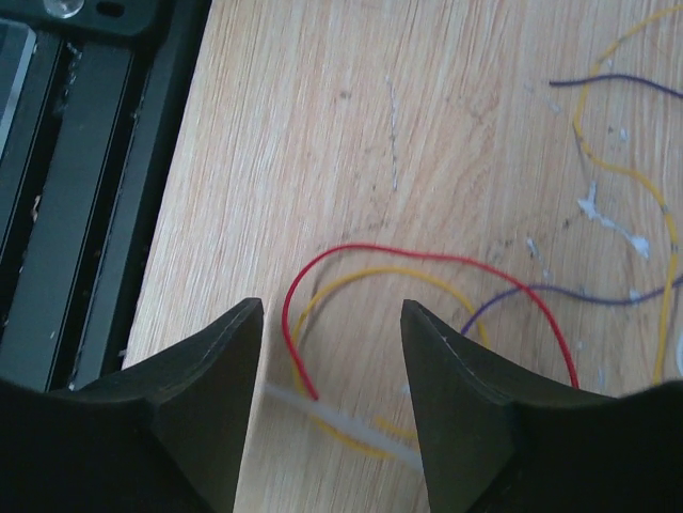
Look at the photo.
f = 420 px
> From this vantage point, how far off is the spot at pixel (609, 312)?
18.2 cm
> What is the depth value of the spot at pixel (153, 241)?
16.8 cm
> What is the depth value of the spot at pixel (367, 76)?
18.6 cm
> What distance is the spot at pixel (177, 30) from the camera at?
17.9 cm
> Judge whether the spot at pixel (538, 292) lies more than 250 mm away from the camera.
no
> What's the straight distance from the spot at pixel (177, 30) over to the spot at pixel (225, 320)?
13.6 cm
